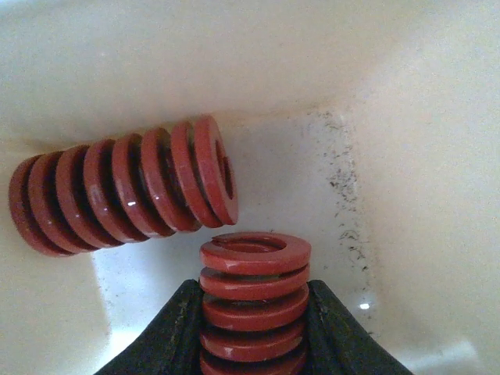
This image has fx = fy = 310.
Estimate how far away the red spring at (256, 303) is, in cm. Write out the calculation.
Actual size ~ 2.6 cm
Edge pixels: (202, 303), (306, 303)
Apparent size = 306 - 202 = 104 px
Depth = focal length * actual size / apparent size = 310 * 2.6 / 104 = 7.8 cm
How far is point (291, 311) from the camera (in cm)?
7.4
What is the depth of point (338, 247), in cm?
10.0
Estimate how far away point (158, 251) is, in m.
0.104
